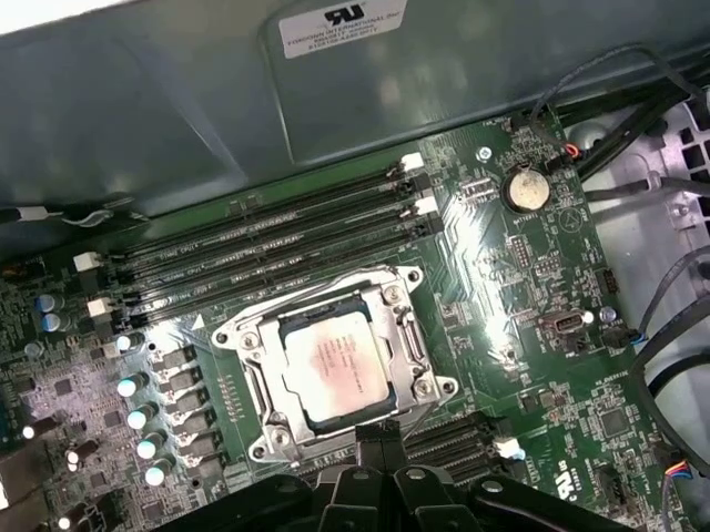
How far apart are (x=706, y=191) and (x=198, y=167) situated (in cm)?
24.3

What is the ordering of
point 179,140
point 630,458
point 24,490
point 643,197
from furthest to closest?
point 643,197 > point 630,458 > point 24,490 > point 179,140

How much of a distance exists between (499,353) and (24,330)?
8.72 inches

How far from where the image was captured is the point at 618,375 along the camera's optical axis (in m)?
0.217

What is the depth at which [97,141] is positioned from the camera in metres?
0.122

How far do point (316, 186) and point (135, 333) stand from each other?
10.7 cm

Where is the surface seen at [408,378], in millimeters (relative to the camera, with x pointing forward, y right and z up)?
(203, 26, -50)

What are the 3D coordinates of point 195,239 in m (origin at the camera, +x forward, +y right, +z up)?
(0.203, -0.072, 0.014)

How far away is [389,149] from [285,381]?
4.72 inches

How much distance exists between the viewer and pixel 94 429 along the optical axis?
0.653 feet

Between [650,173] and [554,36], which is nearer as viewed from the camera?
[554,36]

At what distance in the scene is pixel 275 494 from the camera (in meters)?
0.099

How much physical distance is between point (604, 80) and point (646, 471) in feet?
0.644

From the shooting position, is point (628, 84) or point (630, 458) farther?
point (628, 84)

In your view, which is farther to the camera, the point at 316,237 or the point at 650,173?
the point at 650,173

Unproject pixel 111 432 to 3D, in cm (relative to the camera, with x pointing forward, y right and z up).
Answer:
(19.9, -11.0, -7.4)

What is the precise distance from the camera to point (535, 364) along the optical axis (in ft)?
0.703

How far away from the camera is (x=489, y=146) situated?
216mm

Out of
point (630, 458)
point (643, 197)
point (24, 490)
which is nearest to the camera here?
point (24, 490)

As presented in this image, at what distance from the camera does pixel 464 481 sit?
0.669 feet

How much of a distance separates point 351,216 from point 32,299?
151 millimetres

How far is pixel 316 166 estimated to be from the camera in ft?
0.685

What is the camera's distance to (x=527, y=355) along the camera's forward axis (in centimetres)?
21.4
